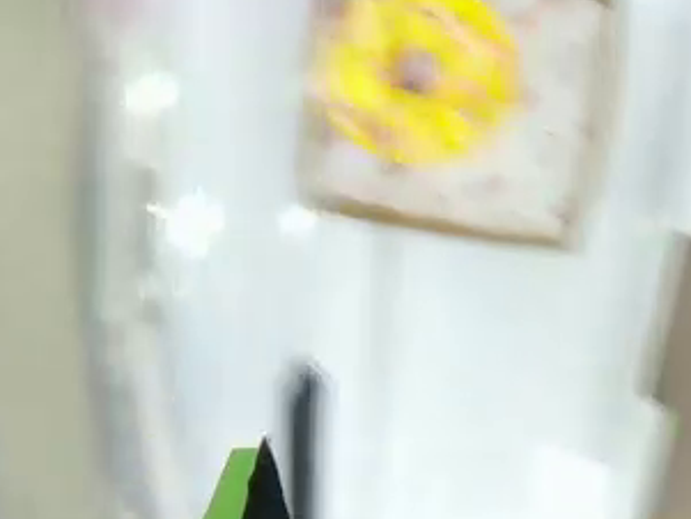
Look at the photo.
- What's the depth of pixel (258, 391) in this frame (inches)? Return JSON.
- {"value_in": 19.9}
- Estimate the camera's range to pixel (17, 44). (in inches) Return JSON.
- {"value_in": 18.9}
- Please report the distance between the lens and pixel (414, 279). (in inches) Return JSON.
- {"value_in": 17.6}
